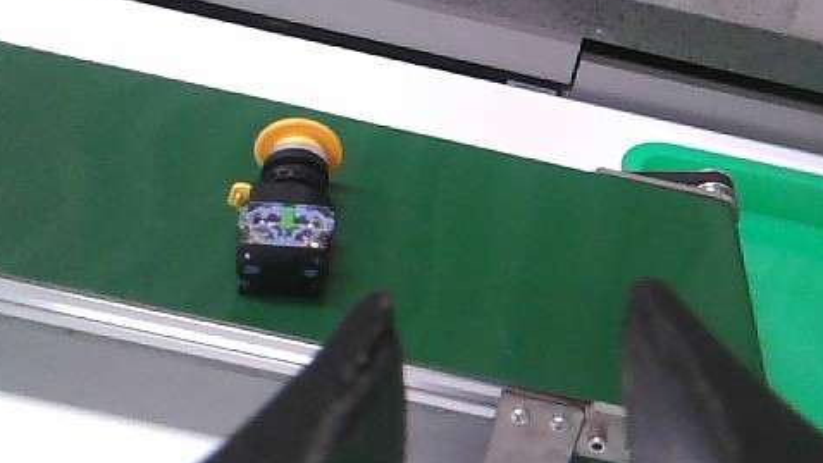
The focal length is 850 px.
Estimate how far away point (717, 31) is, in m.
0.59
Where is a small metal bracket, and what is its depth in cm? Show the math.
Location: (536, 431)
Edge pixels: (491, 441), (569, 461)
Span in pixels = sqrt((569 - 491)^2 + (461 - 441)^2) = 81 px
Physical span ≈ 3.2 cm
Distance from the camera = focal length * physical span / span in pixels = 850 * 3.2 / 81 = 33.6 cm
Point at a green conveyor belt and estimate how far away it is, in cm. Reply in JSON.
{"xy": [100, 167], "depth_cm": 38.5}
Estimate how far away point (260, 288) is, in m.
0.34
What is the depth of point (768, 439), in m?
0.07
